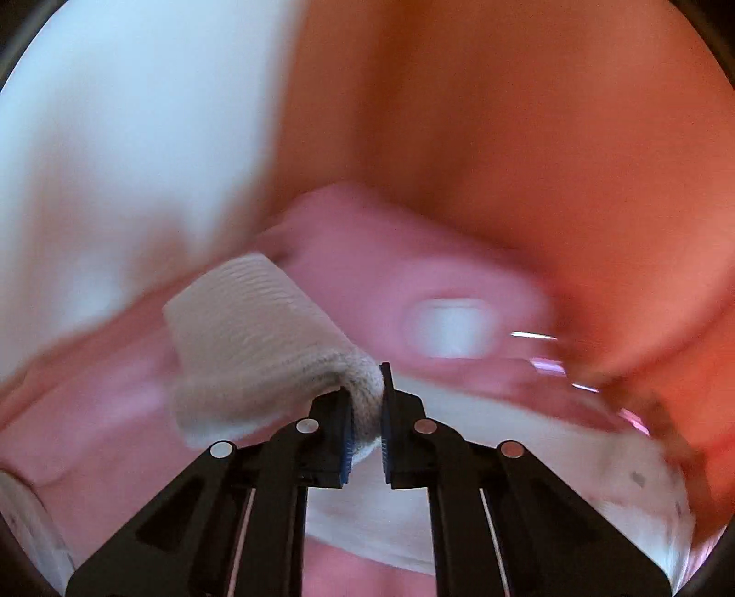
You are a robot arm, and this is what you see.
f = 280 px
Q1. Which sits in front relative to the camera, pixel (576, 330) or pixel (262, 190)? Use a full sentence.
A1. The nearer to the camera, of pixel (576, 330) and pixel (262, 190), is pixel (576, 330).

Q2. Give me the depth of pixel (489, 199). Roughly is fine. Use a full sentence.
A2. The distance between the camera and pixel (489, 199) comes out to 22 cm.

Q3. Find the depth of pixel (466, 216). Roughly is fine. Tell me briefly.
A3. The photo places pixel (466, 216) at a depth of 24 cm.

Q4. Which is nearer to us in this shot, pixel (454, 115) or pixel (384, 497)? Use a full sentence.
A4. Of pixel (454, 115) and pixel (384, 497), the camera is closer to pixel (384, 497).

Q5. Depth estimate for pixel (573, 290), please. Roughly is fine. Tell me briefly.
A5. Pixel (573, 290) sits 21 cm from the camera.

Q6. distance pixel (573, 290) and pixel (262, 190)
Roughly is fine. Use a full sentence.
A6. The real-world distance between pixel (573, 290) and pixel (262, 190) is approximately 34 cm.

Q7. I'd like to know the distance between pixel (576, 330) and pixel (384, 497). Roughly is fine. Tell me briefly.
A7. From pixel (576, 330) to pixel (384, 497) it is 24 cm.

